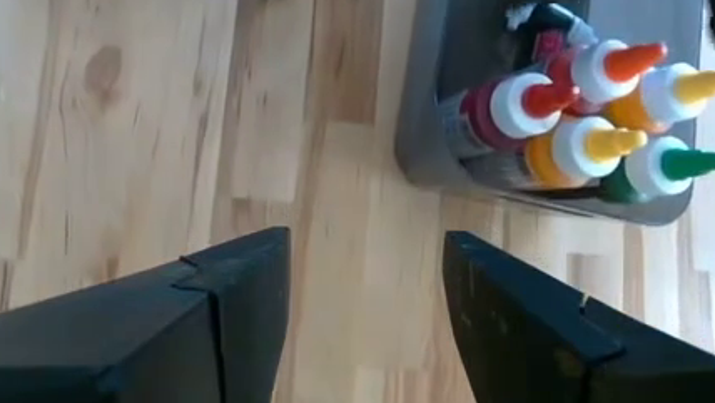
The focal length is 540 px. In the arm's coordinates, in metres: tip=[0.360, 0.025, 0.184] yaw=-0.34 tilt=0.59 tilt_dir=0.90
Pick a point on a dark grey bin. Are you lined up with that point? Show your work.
Dark grey bin: pixel (460, 44)
Where the gripper would land: (267, 257)
Offset right in the image ≈ 0.117 m
Offset up in the image ≈ 0.131 m
Image right, in the arm's axes = (cos(yaw), sin(yaw)) = (cos(-0.34), sin(-0.34)) = (0.943, -0.333)
Image up, in the arm's axes = (-sin(yaw), cos(yaw)) = (0.333, 0.943)
Move = offset right × image right + offset up × image up = 0.117 × (0.943, -0.333) + 0.131 × (0.333, 0.943) = (0.154, 0.085) m
Goal = tip + move = (0.360, 0.025) + (0.154, 0.085) = (0.514, 0.110) m
Length of the move = √(0.154² + 0.085²) = 0.176 m
Lined up (within 0.02 m)? 0.176 ≥ 0.02, so no
